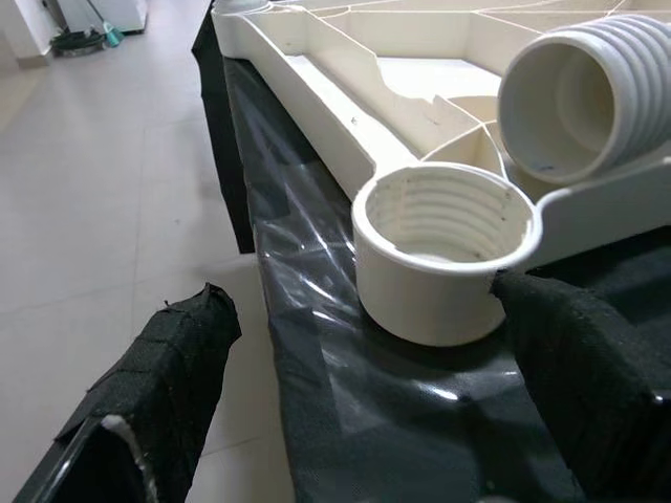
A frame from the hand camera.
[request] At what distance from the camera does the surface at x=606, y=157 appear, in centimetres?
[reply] around 13.2 cm
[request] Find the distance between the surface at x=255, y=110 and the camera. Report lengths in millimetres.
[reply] around 303 mm
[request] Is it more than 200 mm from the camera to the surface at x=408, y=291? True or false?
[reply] false
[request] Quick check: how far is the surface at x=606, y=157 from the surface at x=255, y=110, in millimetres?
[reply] around 235 mm
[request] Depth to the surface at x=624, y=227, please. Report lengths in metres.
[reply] around 0.163 m
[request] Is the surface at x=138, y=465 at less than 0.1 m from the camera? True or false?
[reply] true
